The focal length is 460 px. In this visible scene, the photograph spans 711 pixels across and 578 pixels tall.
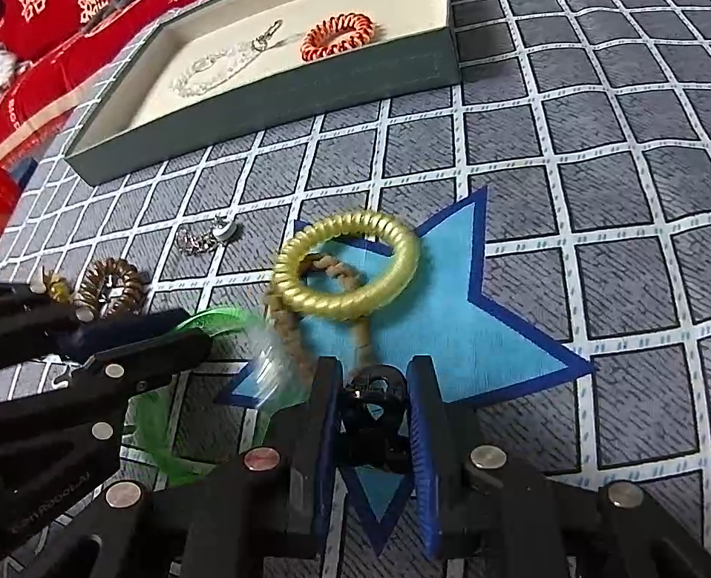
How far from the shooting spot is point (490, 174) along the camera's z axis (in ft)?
0.602

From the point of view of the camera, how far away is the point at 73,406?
0.403ft

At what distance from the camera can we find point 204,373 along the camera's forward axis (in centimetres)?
18.4

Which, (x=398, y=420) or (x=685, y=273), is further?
(x=685, y=273)

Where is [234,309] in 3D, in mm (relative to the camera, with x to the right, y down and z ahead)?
(-51, 9, 189)

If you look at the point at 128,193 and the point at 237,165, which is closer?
the point at 237,165

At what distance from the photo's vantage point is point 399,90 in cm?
22.7

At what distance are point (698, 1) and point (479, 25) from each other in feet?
0.536

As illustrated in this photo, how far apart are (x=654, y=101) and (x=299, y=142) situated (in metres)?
0.187

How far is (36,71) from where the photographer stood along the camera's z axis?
1.244 meters

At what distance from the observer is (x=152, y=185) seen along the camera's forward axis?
0.277 m

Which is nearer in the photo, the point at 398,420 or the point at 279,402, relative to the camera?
the point at 398,420

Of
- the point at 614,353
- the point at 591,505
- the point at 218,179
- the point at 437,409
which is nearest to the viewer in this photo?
the point at 591,505

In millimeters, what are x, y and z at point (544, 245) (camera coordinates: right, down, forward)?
(70, -15, 158)

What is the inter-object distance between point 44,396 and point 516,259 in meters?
0.170

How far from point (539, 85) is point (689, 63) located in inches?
3.62

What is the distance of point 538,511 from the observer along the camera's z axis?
0.062 meters

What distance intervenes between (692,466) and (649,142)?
134 millimetres

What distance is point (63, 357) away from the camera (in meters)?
0.150

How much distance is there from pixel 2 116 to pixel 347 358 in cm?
193.7

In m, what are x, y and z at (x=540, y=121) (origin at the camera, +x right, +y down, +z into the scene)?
(0.086, -0.077, 0.189)

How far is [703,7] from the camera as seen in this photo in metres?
0.191

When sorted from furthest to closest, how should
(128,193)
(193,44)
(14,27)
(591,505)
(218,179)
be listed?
(14,27) > (193,44) > (128,193) > (218,179) > (591,505)
